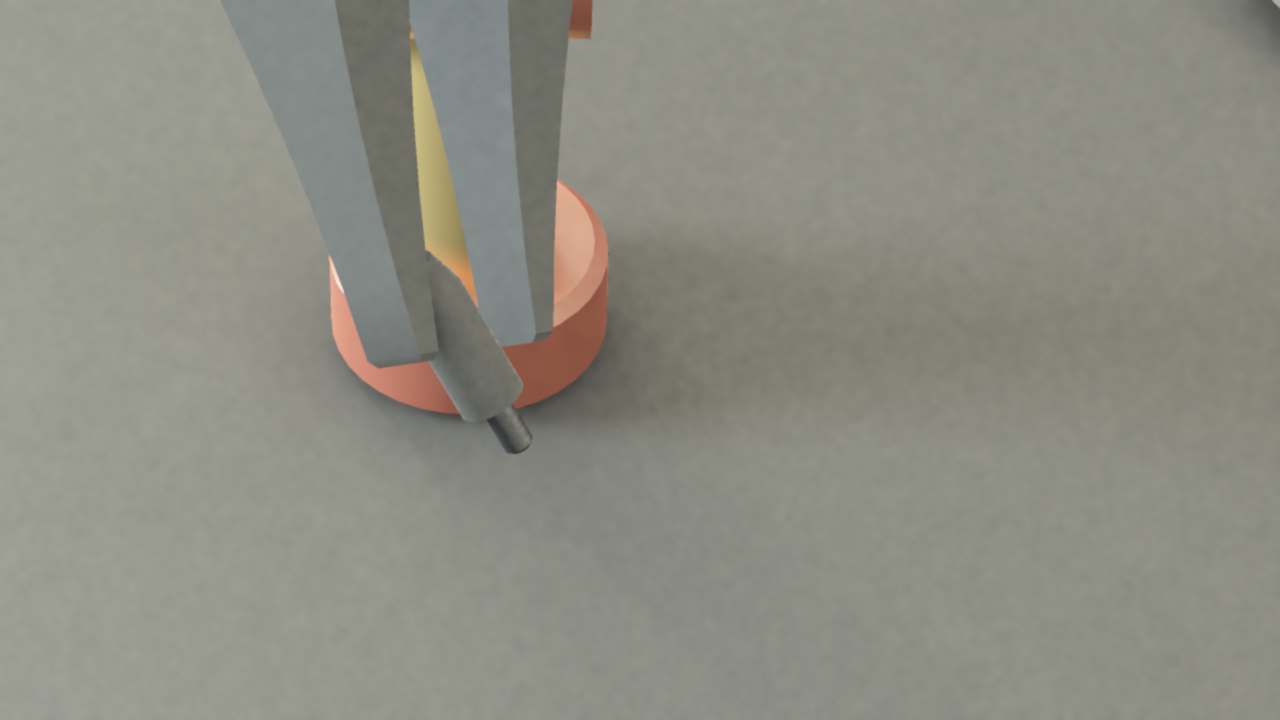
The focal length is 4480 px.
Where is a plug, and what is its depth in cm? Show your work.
Position in the image: (474, 361)
Endpoints: (436, 373), (495, 338)
Apparent size = √((495 - 436)² + (373 - 338)²) = 69 px
Physical size ≈ 1.2 cm
Depth = focal length × physical size / apparent size = 4480 × 1.2 / 69 = 77.9 cm
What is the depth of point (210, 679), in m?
1.218
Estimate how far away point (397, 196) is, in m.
0.763
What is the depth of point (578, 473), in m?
1.278
